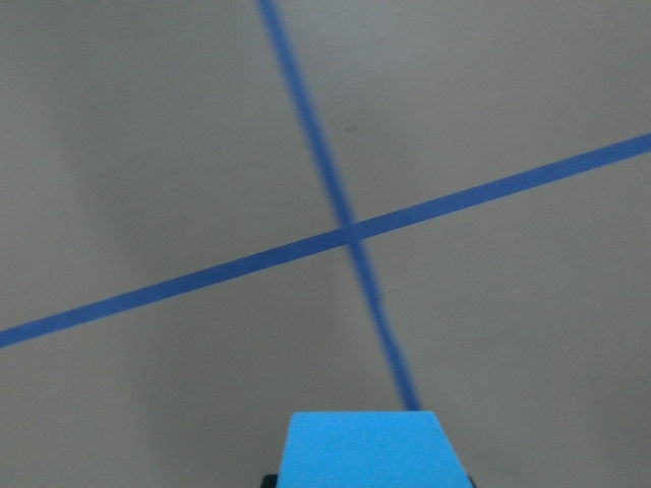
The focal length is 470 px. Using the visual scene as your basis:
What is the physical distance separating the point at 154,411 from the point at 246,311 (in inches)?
3.28

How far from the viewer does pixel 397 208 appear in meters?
0.27

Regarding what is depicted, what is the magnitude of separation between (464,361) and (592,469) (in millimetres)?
101

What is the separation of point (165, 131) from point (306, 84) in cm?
8.5

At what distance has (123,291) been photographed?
27.7cm

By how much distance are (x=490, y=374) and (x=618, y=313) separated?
0.268ft

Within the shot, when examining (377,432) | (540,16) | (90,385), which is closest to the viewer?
(377,432)

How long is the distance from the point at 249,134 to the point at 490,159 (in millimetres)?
138

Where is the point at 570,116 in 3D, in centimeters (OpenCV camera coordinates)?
(13.8, -7.1, 26.4)

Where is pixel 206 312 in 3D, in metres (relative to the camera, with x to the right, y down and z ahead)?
(-0.070, 0.042, 0.276)

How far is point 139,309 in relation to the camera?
10.92 inches

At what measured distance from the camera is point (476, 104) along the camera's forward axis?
10.44 inches

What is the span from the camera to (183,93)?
0.27 metres

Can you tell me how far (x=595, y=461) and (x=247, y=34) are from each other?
12.64 inches

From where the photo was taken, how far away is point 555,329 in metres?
0.27

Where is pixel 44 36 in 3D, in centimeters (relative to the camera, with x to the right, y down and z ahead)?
(-16.1, -11.8, 26.8)

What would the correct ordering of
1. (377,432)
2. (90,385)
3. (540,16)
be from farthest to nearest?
(90,385), (540,16), (377,432)

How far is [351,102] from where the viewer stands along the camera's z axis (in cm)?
26.7

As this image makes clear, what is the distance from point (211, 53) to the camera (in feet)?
0.87

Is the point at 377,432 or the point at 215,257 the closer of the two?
the point at 377,432

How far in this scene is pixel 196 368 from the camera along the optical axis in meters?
0.28

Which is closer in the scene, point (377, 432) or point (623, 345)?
point (377, 432)
